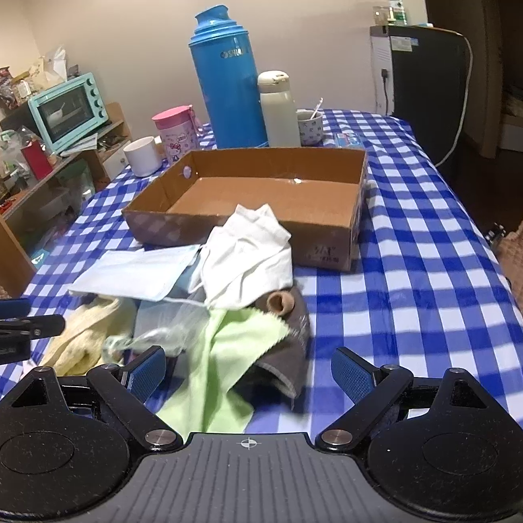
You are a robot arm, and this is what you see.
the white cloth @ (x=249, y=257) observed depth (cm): 31
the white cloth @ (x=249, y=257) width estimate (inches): 4
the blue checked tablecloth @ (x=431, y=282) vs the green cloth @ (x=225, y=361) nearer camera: green cloth
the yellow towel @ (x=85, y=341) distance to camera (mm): 278
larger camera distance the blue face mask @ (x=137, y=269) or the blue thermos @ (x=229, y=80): blue thermos
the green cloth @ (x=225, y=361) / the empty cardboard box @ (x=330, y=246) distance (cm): 17
